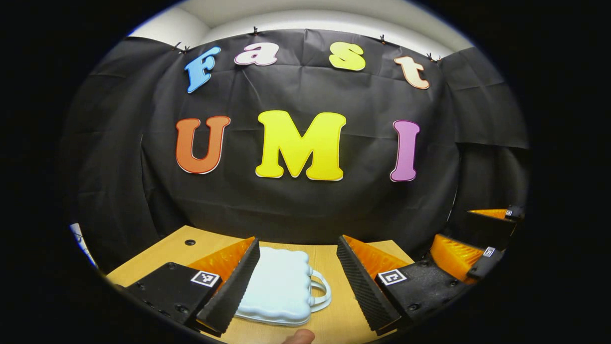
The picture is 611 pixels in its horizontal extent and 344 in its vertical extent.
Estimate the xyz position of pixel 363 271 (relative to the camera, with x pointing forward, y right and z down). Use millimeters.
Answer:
(75, 37, 70)

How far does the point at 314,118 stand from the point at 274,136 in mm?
172

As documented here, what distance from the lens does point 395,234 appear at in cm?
62.7

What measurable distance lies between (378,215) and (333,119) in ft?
1.623

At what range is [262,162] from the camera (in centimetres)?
56.8

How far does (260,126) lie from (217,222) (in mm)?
512

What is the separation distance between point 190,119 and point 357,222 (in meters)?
0.921

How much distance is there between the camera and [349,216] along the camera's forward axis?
609 millimetres

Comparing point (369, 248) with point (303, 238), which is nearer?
point (369, 248)

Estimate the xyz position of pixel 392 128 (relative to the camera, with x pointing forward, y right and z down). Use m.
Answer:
(0.573, 0.367, -0.207)

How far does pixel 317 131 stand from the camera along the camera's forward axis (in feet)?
1.849

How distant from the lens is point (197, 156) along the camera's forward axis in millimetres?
569

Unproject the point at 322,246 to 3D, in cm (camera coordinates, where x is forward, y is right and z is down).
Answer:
(62.4, 7.9, 37.4)

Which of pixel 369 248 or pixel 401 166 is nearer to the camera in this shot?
pixel 369 248

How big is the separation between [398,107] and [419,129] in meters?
0.153

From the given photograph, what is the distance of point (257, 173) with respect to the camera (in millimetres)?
571

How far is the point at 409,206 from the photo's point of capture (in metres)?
0.608

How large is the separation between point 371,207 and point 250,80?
0.806 m

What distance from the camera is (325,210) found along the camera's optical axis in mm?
595

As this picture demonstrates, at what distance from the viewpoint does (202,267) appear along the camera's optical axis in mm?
67
